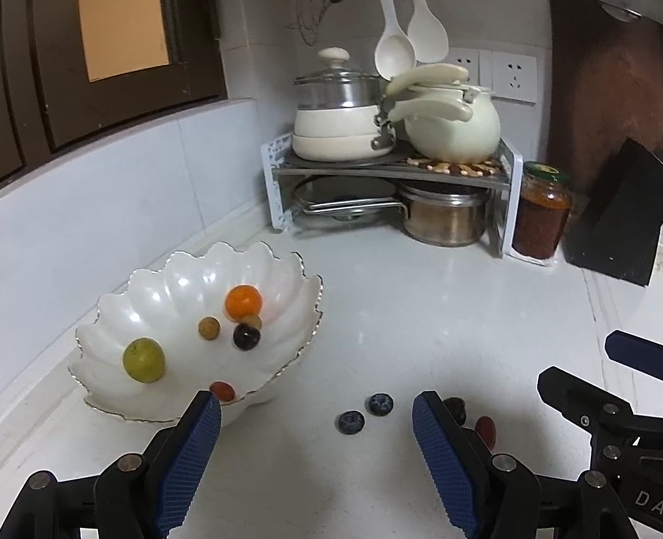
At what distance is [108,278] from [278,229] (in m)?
0.313

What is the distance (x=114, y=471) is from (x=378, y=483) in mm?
227

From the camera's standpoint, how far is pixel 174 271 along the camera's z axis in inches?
16.83

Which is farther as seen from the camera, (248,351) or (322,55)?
(322,55)

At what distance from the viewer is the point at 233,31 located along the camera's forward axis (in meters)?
0.499

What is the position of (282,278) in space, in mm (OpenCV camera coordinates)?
(-59, 11, 405)

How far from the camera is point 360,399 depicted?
0.302 metres

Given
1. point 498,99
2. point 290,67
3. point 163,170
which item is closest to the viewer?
point 163,170

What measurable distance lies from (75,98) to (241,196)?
0.343 meters

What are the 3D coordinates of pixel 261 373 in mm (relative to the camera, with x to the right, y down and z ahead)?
(-71, 104, 327)

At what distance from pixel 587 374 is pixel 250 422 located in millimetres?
367

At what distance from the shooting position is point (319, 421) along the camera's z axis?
28.3cm

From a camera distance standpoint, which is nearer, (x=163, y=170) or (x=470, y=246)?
(x=163, y=170)

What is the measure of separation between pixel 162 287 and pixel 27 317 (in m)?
0.192

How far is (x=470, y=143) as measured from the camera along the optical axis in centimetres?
45.3

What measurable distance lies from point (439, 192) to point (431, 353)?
255 millimetres

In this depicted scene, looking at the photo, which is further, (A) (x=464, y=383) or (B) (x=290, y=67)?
(B) (x=290, y=67)

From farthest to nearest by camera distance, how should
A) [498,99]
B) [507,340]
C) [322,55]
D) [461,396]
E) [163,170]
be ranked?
[498,99] → [322,55] → [163,170] → [507,340] → [461,396]

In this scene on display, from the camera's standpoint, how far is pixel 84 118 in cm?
34.3

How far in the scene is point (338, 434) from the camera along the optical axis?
0.270 meters

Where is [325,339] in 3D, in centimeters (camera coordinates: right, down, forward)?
(-0.6, 7.8, 37.5)

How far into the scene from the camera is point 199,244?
20.01 inches

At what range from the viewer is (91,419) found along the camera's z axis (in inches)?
11.00
